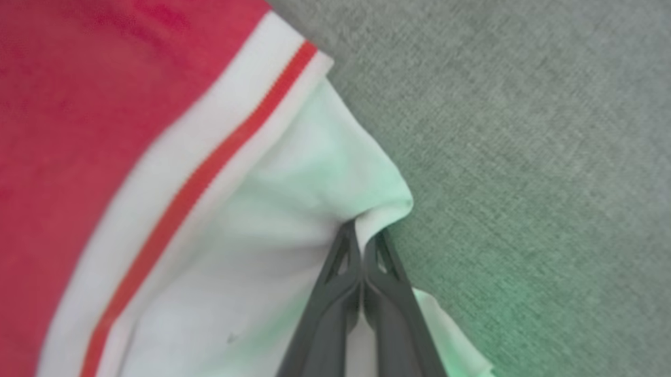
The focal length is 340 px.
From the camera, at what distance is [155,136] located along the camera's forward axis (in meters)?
0.090

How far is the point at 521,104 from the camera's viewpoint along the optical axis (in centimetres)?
10.8

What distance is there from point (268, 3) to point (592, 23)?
10.7 cm

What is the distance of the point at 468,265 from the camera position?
0.363 ft

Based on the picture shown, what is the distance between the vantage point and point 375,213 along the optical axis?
0.093m

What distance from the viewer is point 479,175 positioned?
0.110m

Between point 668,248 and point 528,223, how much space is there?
0.183ft

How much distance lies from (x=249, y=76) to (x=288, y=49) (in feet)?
0.041

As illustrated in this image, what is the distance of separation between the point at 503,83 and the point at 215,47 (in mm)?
89

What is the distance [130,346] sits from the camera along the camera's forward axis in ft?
0.326

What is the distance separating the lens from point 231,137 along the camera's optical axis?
3.52 inches

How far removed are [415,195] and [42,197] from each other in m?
0.105

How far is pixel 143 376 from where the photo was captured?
0.100 metres

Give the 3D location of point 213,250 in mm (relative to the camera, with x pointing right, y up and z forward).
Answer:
(-34, -17, 96)

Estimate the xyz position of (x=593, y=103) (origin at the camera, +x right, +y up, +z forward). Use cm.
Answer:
(8.8, 2.9, 10.8)

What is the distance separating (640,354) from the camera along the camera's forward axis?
116 millimetres

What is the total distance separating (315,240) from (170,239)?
0.038 meters

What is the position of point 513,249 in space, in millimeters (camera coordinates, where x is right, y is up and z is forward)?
(60, -21, 111)
